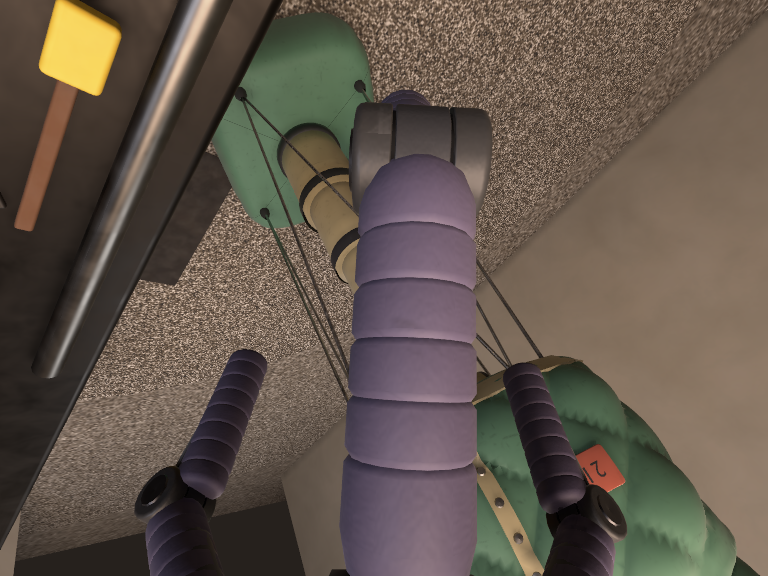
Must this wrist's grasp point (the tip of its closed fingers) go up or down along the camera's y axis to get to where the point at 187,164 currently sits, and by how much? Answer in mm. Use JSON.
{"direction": "up", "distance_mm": 129}

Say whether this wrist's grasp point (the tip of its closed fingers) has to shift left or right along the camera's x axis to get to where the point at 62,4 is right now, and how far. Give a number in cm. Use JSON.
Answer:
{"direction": "left", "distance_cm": 21.4}

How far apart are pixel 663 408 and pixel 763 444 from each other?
316 mm

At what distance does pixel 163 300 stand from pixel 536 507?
4.947ft

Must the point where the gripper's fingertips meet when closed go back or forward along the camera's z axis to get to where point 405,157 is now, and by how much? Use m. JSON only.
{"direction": "back", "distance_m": 0.087}

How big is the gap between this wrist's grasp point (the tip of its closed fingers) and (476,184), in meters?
0.09

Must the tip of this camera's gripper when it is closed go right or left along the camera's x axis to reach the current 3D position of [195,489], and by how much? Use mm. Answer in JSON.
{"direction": "left", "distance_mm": 53}

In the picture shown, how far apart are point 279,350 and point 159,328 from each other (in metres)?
0.61

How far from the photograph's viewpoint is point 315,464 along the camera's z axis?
3165 mm

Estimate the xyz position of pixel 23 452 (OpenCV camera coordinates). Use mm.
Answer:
(-557, 254, 617)

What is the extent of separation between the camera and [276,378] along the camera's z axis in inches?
89.00

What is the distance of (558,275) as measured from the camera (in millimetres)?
2114

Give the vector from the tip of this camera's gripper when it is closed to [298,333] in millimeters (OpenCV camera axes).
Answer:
(-438, 226, 1901)

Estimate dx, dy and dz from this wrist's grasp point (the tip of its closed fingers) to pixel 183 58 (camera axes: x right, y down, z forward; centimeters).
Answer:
(-15.9, -18.5, 18.0)

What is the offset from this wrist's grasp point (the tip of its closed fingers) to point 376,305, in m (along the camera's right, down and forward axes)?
(-0.003, -0.004, -0.091)

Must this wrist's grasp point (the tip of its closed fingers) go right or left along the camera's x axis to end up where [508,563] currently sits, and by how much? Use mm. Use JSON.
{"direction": "right", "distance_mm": 114}

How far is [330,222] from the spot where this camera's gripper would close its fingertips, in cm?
73.5

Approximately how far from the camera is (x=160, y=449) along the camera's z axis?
2.31m

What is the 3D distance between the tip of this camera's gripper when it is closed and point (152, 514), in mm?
85

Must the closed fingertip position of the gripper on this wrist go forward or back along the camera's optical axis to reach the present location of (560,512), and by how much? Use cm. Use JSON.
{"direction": "back", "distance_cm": 2.0}
